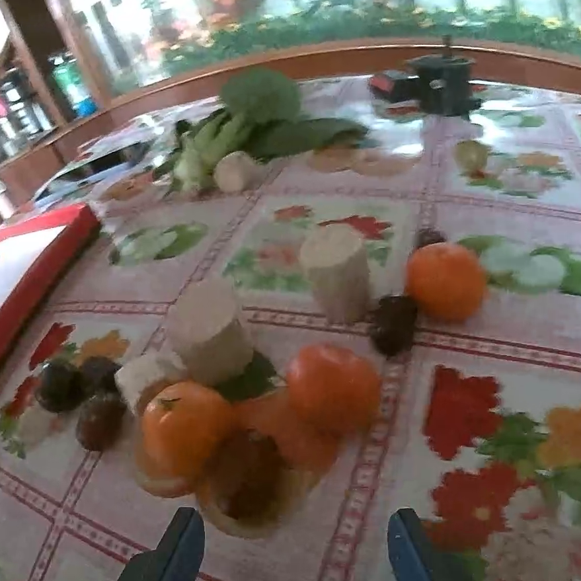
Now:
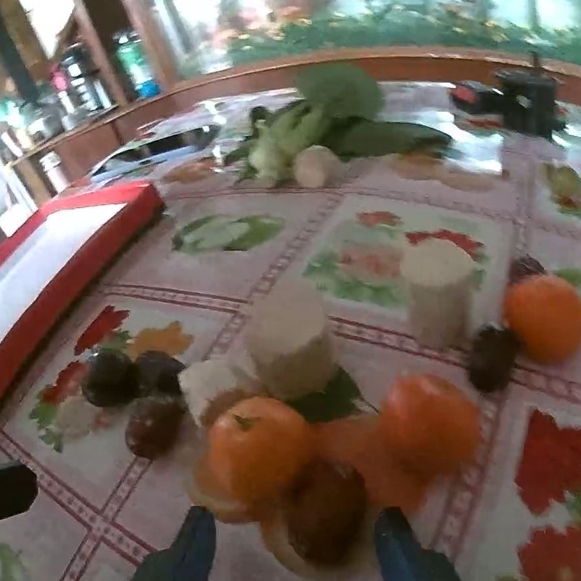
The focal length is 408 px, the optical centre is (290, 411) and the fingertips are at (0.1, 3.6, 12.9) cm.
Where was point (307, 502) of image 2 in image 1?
[229, 469]
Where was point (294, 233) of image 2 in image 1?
[216, 237]
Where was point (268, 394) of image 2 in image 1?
[192, 380]
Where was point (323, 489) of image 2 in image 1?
[243, 457]
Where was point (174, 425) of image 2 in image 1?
[117, 420]
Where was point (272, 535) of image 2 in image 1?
[206, 502]
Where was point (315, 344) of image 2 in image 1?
[228, 332]
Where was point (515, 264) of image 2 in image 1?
[420, 237]
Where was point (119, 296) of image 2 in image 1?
[65, 313]
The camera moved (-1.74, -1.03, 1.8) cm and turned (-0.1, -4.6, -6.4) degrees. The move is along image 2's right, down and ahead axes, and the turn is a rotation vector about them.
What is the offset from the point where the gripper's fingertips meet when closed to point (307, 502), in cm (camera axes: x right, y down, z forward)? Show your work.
In image 1: (229, 469)
Lens distortion: small
Without the rotation = (229, 469) rotated by (0.1, 4.6, 6.4) degrees = (256, 462)
Parallax in x = 256 - 307 = -51 px
Pixels from centre = 256 - 290 = -34 px
Depth = (focal length * move right - pixels from centre * move ahead) / parallax = (408 * (-1.74) - (-34) * 1.8) / (-51) = (-709.92 - (-61.2)) / (-51) = -648.72 / (-51) = 12.7 cm
Right of the camera = (x - centre x) * depth / focal length = (307 - 290) * 12.7 / 408 = 0.5 cm
Down from the camera = (y - centre y) * depth / focal length = (502 - 411) * 12.7 / 408 = 2.8 cm
From the fingertips = (right, down, depth) - fingertips = (0.5, 2.8, 12.7) - (0.1, 3.6, 12.9) = (0.4, -0.8, -0.2) cm
Would closing now pinch that exact spot? yes
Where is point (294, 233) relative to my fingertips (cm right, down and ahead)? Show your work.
In image 1: (216, 237)
Lens distortion: too large to triangulate
Depth by eye ≈ 22.7 cm
Right of the camera ≈ 0.2 cm
Down from the camera ≈ -10.6 cm
From the fingertips = (right, down, depth) - fingertips = (0.2, -10.6, 22.7) - (0.1, 3.6, 12.9) = (0.1, -14.2, 9.8) cm
Would closing now pinch that exact spot? no
